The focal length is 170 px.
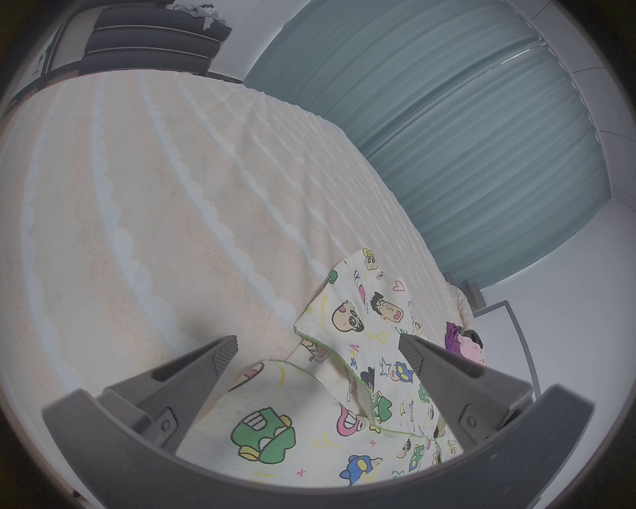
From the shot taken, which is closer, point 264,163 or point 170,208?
point 170,208

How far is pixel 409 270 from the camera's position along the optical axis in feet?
1.649

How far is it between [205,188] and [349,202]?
12.51 inches

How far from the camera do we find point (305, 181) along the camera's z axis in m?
0.299

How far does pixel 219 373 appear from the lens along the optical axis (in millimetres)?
70

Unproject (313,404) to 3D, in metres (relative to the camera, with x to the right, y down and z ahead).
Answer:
(-0.003, 0.120, 0.111)

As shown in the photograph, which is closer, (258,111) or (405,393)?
(405,393)

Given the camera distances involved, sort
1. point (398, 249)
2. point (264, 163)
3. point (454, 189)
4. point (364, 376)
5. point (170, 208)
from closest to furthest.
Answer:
1. point (170, 208)
2. point (364, 376)
3. point (264, 163)
4. point (398, 249)
5. point (454, 189)

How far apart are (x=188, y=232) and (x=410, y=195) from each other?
1543 mm

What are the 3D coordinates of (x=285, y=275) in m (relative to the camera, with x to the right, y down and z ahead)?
(-0.033, 0.021, 0.172)

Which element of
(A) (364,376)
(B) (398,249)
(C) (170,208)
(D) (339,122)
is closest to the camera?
(C) (170,208)

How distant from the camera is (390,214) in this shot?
67.6cm

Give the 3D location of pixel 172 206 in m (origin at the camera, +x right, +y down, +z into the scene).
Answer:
(-0.124, -0.040, 0.117)

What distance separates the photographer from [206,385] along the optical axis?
5.8cm

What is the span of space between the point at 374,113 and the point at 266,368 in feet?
5.388

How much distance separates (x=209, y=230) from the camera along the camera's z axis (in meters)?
0.135

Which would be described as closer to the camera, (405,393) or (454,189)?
(405,393)

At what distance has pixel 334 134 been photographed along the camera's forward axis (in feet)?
2.522

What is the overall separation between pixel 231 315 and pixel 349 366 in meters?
0.112

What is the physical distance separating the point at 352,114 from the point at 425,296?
1.453 meters

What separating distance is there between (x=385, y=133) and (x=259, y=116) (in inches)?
49.60

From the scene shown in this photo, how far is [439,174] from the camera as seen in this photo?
1116 mm

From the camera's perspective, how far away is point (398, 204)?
101.8 centimetres
